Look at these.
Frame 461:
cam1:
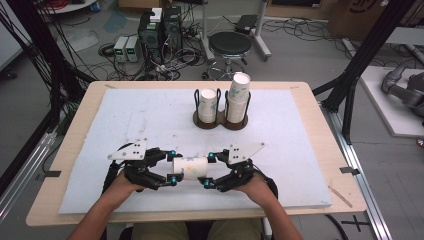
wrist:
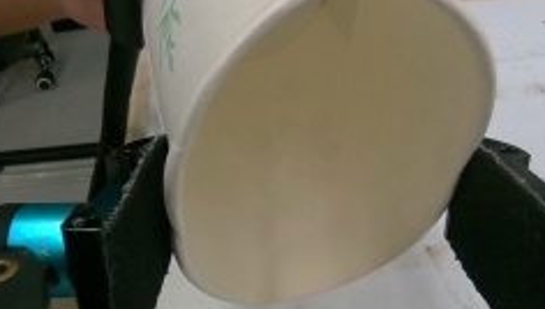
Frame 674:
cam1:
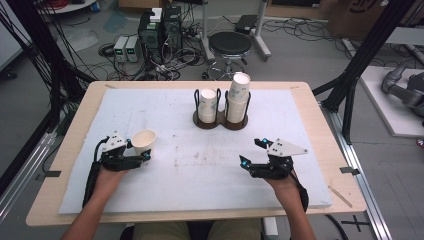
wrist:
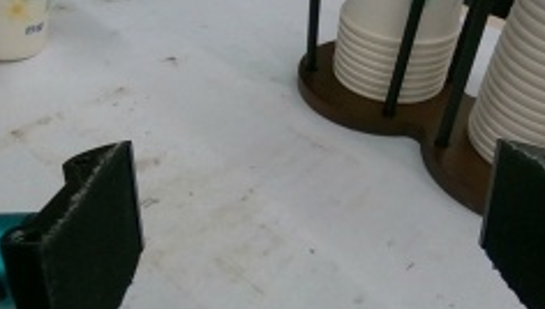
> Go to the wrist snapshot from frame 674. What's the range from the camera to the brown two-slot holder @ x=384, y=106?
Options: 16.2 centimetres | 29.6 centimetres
29.6 centimetres
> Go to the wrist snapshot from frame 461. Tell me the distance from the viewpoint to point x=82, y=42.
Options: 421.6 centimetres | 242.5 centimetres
242.5 centimetres
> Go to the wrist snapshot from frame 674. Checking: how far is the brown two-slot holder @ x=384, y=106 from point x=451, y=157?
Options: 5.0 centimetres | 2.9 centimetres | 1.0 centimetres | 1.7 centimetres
5.0 centimetres
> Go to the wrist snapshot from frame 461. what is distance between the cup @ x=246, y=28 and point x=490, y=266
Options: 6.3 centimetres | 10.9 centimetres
6.3 centimetres
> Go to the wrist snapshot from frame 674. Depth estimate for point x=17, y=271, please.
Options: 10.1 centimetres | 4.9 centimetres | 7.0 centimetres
7.0 centimetres
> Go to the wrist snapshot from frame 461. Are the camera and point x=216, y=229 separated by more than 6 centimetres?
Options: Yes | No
Yes
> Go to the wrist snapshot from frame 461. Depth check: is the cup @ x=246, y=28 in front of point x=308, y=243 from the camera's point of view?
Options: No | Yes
Yes
